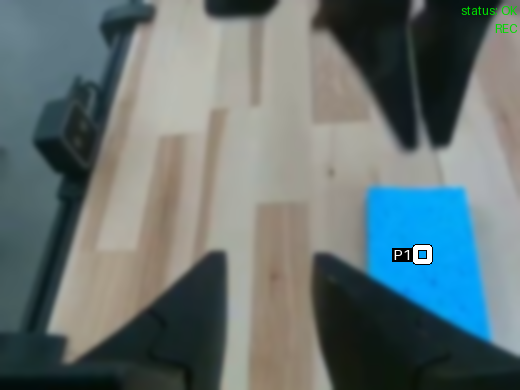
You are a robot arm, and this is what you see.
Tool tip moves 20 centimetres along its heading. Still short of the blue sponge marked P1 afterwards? Nope
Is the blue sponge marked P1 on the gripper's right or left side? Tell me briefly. Hmm, right.
